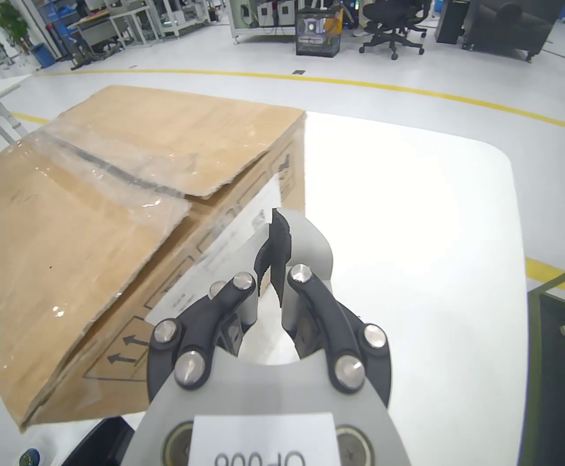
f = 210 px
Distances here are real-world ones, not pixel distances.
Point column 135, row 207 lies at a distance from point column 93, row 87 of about 398.0 centimetres.
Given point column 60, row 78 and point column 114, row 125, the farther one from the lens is point column 60, row 78.
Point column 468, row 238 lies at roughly 25.7 centimetres from the camera.
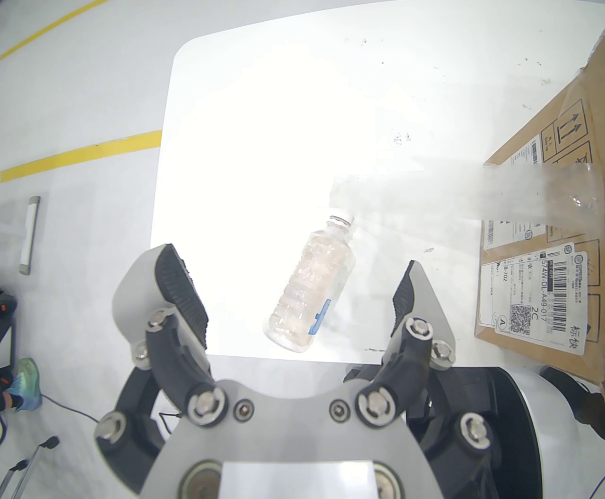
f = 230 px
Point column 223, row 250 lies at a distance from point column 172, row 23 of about 178.7 centimetres.
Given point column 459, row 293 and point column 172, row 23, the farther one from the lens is point column 172, row 23.
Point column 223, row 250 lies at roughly 35.3 centimetres from the camera.
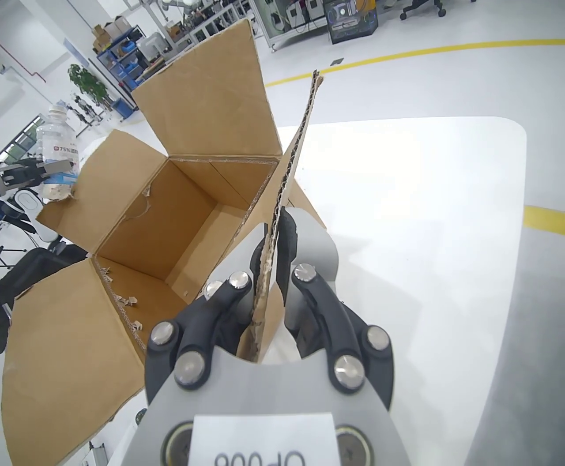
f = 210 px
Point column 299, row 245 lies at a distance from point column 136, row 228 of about 38.5 centimetres.
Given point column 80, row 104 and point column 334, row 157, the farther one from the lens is point column 80, row 104.
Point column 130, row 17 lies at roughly 443.2 centimetres from the camera.
